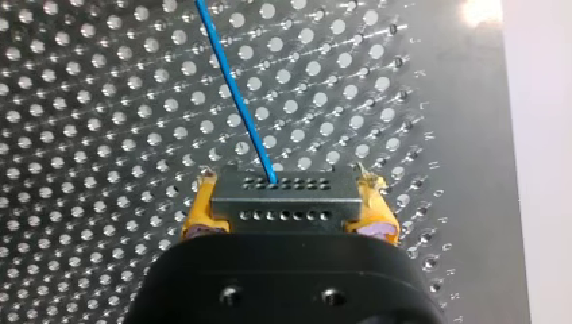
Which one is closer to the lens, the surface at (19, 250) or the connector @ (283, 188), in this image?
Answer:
The connector @ (283, 188)
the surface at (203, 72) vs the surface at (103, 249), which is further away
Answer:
The surface at (103, 249)
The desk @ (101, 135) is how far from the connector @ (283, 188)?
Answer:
About 220mm
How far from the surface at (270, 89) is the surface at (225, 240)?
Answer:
About 195mm
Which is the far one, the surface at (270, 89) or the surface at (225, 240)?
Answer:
The surface at (270, 89)
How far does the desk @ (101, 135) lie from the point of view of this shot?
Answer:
About 293mm
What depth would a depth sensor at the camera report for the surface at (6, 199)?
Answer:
About 319mm
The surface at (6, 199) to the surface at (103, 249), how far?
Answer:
About 85mm
